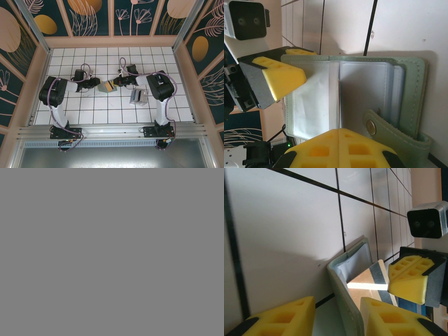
Q: Looking at this photo, what's the depth of the tan-gold credit card at (371, 278)? Roughly is fine. Don't use digits.
A: one hundred forty-one millimetres
Q: Is the gripper's aim off the tan-gold credit card at (371, 278) by no more than 50 millimetres?
A: yes
